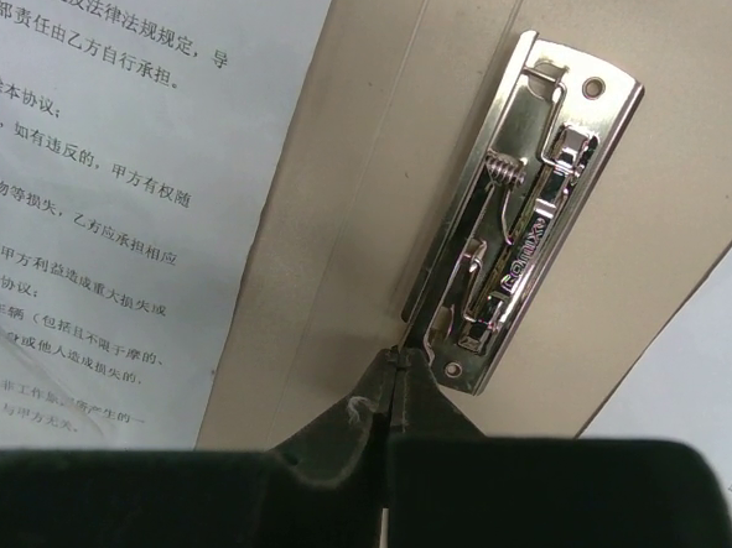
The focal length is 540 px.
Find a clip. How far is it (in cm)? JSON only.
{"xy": [565, 98], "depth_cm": 13.0}
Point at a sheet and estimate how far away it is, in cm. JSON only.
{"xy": [98, 108], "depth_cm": 13.2}
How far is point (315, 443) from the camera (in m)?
0.080
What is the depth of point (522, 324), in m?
0.158
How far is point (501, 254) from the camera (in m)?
0.145
